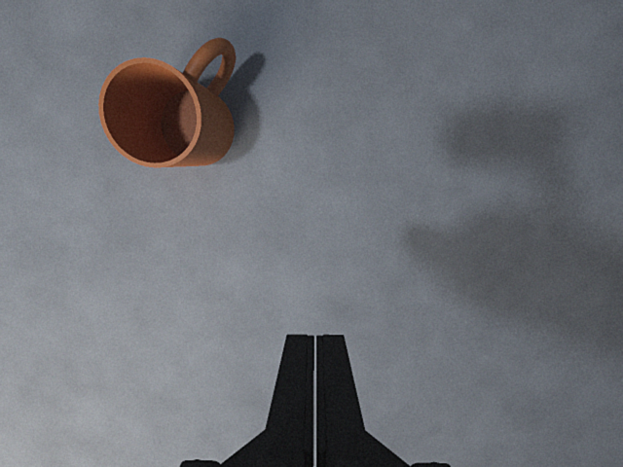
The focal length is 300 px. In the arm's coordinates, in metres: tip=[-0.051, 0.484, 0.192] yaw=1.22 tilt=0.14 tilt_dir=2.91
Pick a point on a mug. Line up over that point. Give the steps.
Mug: at (166, 110)
Where the gripper would land: (318, 225)
Offset right in the image ≈ -0.133 m
Offset up in the image ≈ 0.101 m
Image right, in the arm's axes = (cos(yaw), sin(yaw)) = (cos(1.22), sin(1.22)) = (0.344, 0.939)
Image up, in the arm's axes = (-sin(yaw), cos(yaw)) = (-0.939, 0.344)
Move = offset right * image right + offset up * image up = -0.133 * (0.344, 0.939) + 0.101 * (-0.939, 0.344) = (-0.141, -0.090) m
Target = tip + move = (-0.051, 0.484) + (-0.141, -0.090) = (-0.192, 0.394) m
Length of the move = sqrt((-0.141)^2 + (-0.090)^2) = 0.167 m
Lined up before moving (within 0.02 m)? 0.167 >= 0.02, so no
